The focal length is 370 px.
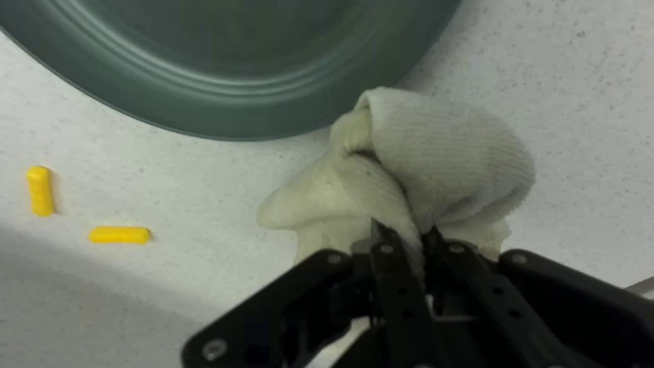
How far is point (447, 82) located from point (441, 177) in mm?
120

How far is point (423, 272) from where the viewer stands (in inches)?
5.58

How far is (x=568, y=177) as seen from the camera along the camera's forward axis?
10.75 inches

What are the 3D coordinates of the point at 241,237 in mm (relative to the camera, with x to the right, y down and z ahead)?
(-81, 49, 350)

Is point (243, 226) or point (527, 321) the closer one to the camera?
point (527, 321)

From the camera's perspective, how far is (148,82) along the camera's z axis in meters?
0.228

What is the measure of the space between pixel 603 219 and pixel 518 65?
16.4 centimetres

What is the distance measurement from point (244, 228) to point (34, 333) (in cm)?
23.2

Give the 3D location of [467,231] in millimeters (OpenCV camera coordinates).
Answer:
(58, 19, 156)

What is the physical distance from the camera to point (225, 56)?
0.224 meters

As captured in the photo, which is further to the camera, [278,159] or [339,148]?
[278,159]

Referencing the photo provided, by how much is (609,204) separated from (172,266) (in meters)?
0.397

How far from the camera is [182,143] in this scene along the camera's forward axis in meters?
0.281

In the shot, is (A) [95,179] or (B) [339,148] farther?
(A) [95,179]

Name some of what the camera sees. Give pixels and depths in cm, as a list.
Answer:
- towel [449,153]: 13.4 cm
- plate [245,112]: 23.6 cm

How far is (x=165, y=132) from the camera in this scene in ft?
0.904

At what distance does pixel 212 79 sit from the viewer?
233 mm

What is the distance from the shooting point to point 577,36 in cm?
20.9
